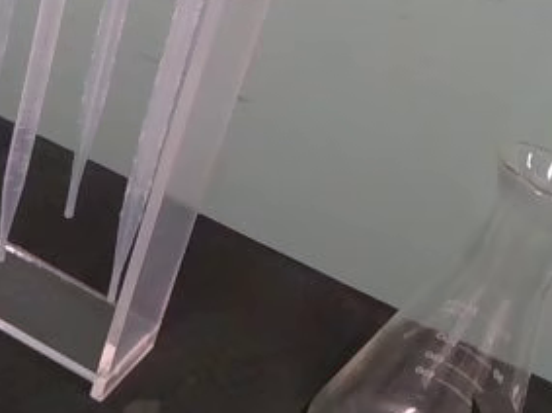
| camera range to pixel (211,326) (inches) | 14.5 |
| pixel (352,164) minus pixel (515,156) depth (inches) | 16.6 |
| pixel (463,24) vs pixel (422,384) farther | pixel (463,24) |
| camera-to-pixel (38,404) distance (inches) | 11.7 |
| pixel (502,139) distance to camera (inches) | 25.0 |
